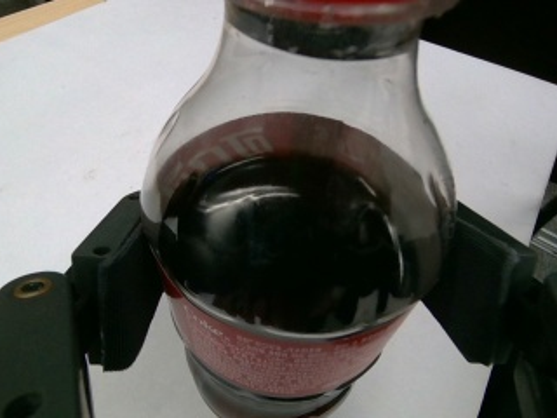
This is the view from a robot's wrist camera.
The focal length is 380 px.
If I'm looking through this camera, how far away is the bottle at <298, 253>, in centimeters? 6.8 centimeters
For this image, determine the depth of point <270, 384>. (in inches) 3.4 inches
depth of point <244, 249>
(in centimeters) 6.8 centimeters
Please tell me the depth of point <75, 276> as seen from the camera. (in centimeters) 7.4 centimeters
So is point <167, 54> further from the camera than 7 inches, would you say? Yes
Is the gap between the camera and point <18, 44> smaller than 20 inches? Yes
